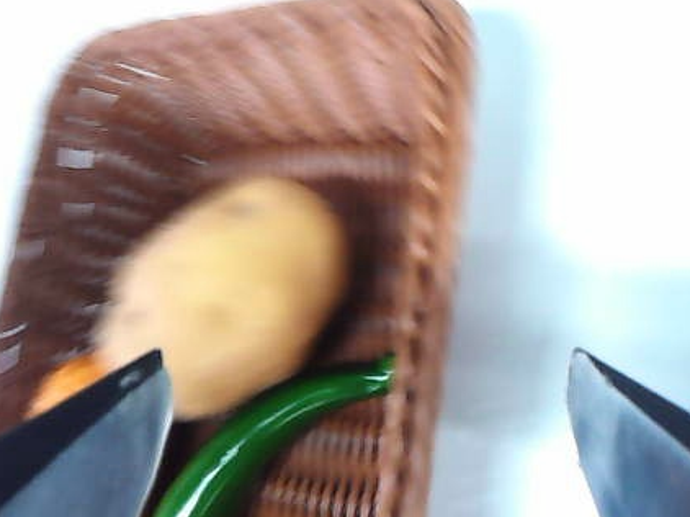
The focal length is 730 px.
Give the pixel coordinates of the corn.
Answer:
(72, 378)

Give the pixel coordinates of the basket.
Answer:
(406,166)

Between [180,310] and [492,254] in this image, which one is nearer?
[180,310]

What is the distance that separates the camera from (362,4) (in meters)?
0.25

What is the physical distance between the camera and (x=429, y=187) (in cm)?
22.2

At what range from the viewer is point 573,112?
0.911 ft

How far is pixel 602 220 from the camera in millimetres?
261

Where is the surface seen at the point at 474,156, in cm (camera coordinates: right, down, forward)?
(5.3, -4.1, 29.4)

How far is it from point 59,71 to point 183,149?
0.205ft

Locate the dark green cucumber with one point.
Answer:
(241, 468)

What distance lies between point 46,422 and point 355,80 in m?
0.21

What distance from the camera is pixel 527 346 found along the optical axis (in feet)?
0.87

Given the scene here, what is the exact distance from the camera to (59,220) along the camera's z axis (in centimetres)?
31.5

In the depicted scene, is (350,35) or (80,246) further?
(80,246)

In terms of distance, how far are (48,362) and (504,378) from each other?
0.604 feet

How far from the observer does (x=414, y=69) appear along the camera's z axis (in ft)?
0.85

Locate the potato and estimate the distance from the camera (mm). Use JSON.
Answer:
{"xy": [228, 285], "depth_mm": 242}

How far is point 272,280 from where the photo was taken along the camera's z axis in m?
0.24

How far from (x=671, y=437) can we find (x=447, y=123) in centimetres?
16.0

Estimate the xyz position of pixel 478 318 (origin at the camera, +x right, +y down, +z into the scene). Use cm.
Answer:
(5.0, 2.2, 27.6)

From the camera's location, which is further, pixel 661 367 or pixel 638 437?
pixel 661 367
